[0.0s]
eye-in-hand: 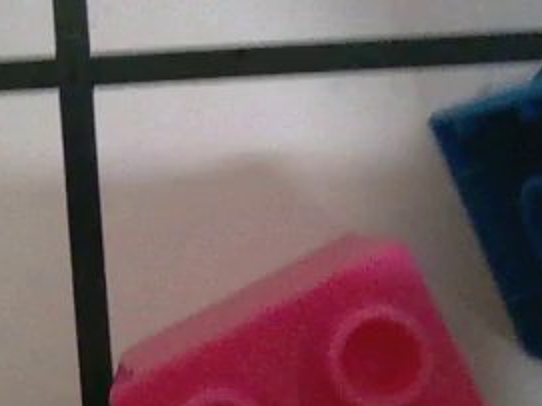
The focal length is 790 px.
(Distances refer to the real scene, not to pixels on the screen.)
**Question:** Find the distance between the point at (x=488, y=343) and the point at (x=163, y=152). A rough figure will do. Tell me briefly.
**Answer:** The distance is about 45mm.

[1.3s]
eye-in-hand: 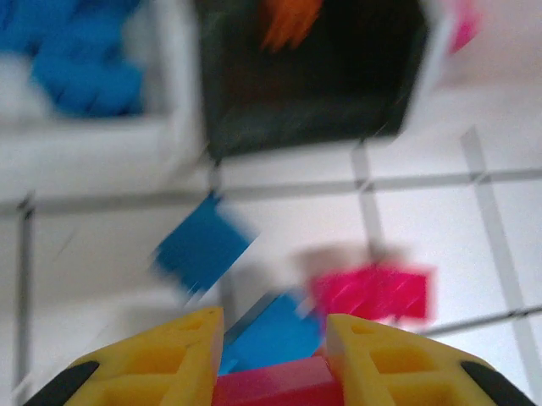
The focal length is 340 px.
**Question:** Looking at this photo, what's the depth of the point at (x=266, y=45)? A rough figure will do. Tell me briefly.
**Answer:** The depth is 224mm.

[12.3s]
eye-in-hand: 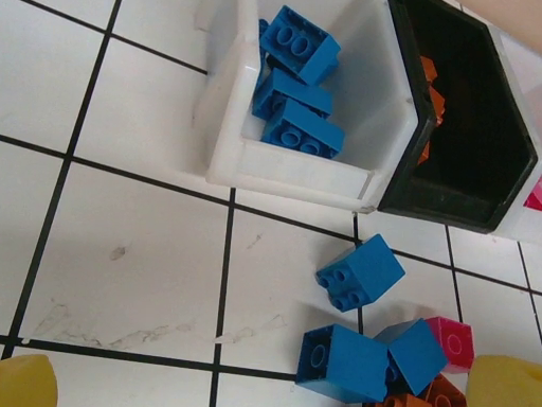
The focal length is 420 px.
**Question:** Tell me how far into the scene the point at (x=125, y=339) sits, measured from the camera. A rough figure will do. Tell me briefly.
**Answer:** Depth: 204mm.

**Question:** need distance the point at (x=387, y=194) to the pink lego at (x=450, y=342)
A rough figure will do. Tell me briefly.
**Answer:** I get 109mm.

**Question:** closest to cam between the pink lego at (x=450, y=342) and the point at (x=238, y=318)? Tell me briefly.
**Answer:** The point at (x=238, y=318), I think.

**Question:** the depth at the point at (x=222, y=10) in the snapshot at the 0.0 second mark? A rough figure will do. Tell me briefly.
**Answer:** 93mm from the camera.

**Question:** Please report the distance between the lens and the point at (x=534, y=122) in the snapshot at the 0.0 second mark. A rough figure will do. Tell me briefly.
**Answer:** Looks like 82mm.

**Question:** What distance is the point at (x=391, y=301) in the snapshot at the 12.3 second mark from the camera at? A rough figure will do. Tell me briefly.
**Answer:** About 300mm from the camera.

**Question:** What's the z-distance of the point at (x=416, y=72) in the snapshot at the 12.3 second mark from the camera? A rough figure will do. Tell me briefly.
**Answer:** Roughly 280mm.

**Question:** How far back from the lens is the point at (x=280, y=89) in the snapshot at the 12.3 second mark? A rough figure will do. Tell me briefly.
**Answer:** About 285mm from the camera.

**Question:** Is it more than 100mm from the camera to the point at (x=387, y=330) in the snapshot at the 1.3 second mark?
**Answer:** no

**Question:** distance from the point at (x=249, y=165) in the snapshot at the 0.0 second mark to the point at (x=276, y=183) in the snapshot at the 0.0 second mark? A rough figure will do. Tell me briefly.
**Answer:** 4mm or so.

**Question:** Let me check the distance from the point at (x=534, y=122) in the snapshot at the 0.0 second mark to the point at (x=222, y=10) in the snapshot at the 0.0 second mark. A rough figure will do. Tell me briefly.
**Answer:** Approximately 37mm.

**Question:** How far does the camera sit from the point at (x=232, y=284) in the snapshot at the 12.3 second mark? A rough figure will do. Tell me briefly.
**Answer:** 245mm, roughly.

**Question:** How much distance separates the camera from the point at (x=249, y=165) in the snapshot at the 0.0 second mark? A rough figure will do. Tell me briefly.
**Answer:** Depth: 93mm.

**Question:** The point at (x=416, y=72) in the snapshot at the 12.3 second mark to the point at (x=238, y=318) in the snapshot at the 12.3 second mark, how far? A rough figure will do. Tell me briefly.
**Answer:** It comes to 194mm.

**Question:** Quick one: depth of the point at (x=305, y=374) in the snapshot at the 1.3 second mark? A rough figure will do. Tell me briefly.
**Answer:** Estimated at 89mm.

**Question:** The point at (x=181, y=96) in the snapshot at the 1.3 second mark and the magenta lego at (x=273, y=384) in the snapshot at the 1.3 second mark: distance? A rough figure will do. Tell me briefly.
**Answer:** Roughly 117mm.

